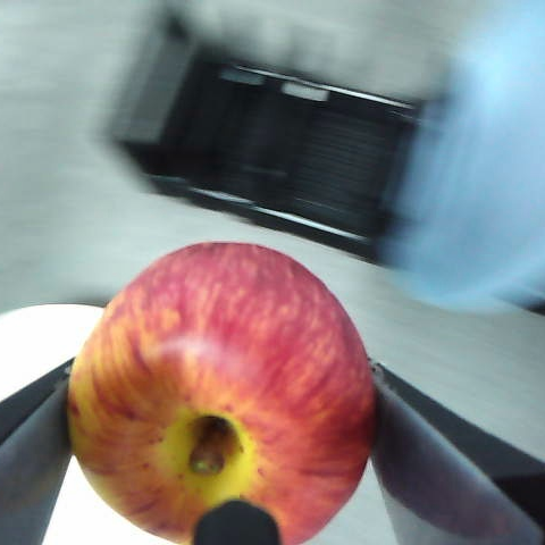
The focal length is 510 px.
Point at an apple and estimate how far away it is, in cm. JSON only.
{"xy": [219, 388], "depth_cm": 9.4}
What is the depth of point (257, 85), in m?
0.38
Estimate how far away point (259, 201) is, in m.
0.35
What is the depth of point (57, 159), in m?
0.41
